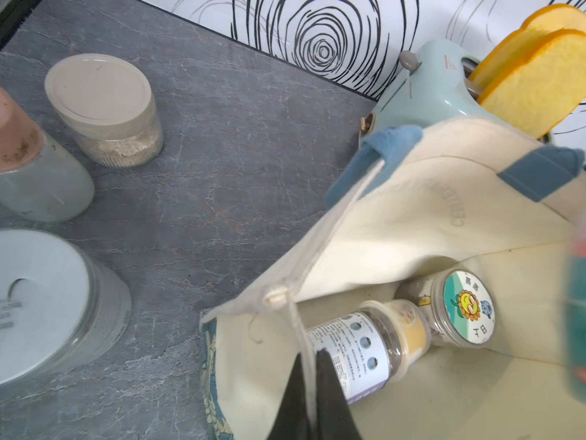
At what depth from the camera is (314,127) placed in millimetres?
406

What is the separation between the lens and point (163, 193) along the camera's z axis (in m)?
0.301

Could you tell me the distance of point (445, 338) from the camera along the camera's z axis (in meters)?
0.230

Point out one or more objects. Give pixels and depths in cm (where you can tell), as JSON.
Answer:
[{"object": "labelled jar", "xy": [365, 342], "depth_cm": 20.2}, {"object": "wide tan-lidded jar", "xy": [99, 110], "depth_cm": 23.7}, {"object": "frosted pink-lidded jar", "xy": [11, 153]}, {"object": "white-lidded tub", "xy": [26, 301], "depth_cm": 15.8}, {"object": "tilted sunflower-lidded jar", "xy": [467, 307], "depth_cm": 22.8}]

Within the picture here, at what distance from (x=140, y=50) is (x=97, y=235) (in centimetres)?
25.2

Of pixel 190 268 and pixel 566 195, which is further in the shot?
pixel 190 268

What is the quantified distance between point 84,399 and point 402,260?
0.312 metres

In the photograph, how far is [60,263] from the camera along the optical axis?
16.9 centimetres

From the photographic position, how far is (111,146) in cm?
25.5

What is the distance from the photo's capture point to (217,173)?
32.8cm

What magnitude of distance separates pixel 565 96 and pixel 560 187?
0.599 feet

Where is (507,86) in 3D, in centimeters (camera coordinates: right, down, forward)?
(24.6, -14.3, 26.5)

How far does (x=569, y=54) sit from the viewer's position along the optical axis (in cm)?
23.4

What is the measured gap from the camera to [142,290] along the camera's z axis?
261mm

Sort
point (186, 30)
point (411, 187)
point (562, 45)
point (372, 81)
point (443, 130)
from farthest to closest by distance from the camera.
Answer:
1. point (372, 81)
2. point (186, 30)
3. point (562, 45)
4. point (411, 187)
5. point (443, 130)

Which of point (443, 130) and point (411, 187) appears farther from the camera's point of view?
point (411, 187)

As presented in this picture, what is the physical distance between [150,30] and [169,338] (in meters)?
0.396

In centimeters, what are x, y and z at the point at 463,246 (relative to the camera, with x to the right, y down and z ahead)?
(17.7, 2.6, 24.1)
